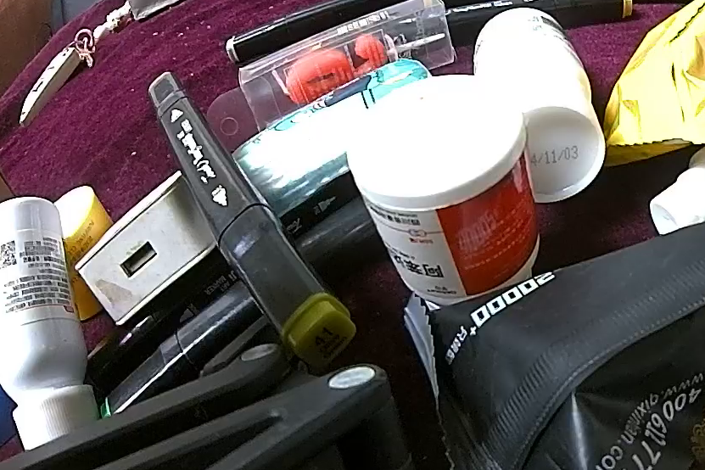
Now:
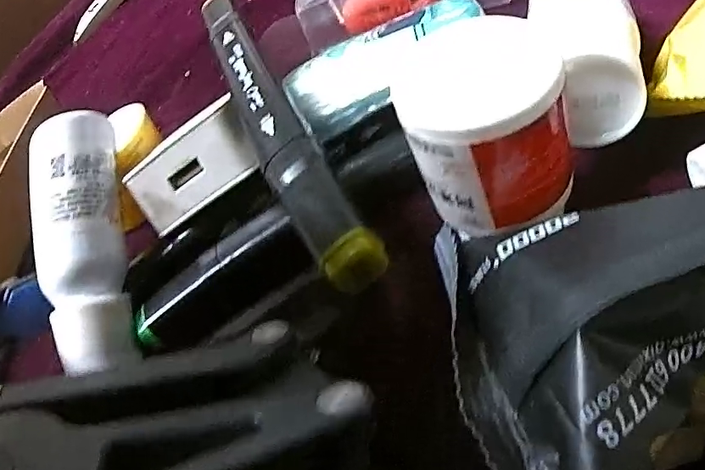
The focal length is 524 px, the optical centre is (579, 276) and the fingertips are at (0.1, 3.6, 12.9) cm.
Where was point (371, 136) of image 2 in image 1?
[326, 208]
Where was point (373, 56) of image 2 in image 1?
[322, 125]
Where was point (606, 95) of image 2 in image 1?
[563, 147]
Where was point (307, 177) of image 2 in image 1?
[263, 245]
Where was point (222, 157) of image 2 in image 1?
[176, 239]
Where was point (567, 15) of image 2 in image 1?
[518, 69]
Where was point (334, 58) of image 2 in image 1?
[282, 130]
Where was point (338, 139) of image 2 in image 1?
[293, 213]
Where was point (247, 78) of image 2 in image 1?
[196, 152]
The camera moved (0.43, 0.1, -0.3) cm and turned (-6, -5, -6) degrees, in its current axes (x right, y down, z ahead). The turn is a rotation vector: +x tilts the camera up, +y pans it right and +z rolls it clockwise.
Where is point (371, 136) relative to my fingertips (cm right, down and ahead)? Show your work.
Same point in image 1: (326, 208)
Lens distortion: too large to triangulate
Depth ≈ 14.1 cm
Right of the camera ≈ -6.1 cm
Down from the camera ≈ -4.1 cm
Offset = (right, down, depth) − fingertips = (-6.1, -4.1, 14.1) − (0.1, 3.6, 12.9) = (-6.2, -7.7, 1.2) cm
Between the fingers? no
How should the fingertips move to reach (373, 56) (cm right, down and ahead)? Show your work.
Same point in image 1: (322, 125)
Lens distortion: too large to triangulate
Depth ≈ 13.8 cm
Right of the camera ≈ -6.2 cm
Down from the camera ≈ -6.6 cm
Offset = (right, down, depth) − fingertips = (-6.2, -6.6, 13.8) − (0.1, 3.6, 12.9) = (-6.3, -10.2, 0.9) cm
Between the fingers? no
